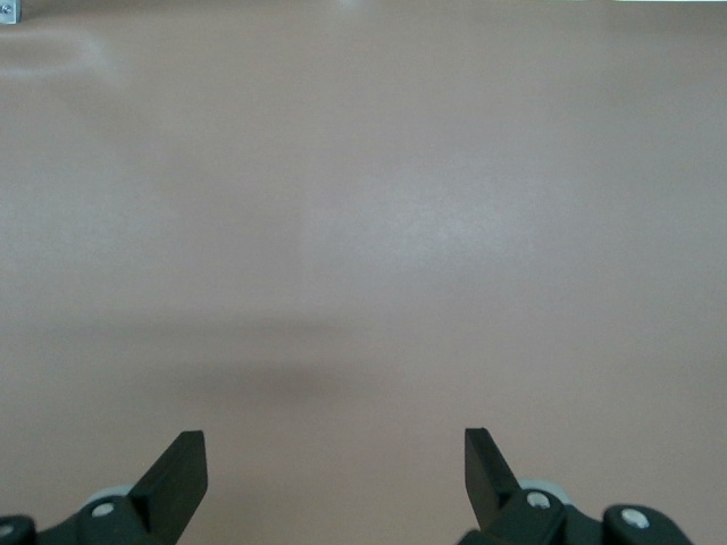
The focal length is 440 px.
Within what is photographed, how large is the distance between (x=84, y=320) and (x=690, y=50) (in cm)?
95.4

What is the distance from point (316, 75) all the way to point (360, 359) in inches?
16.15

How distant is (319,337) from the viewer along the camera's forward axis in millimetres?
633

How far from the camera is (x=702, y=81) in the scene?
0.625 meters

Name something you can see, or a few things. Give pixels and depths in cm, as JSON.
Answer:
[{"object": "bare brown table", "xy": [364, 204], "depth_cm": 62.6}]

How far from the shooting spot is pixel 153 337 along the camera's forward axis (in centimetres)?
63.2

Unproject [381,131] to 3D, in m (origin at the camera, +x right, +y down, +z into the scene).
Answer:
(0.021, -0.203, 0.623)

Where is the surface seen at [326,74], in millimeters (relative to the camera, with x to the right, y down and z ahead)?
(-56, -284, 622)

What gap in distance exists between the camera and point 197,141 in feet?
2.045

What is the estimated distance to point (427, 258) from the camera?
2.063 ft

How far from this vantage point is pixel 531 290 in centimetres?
63.0

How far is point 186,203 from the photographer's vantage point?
62.6 cm

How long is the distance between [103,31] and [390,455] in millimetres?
735

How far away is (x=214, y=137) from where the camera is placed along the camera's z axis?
62.3cm

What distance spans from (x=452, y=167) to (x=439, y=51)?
167 millimetres
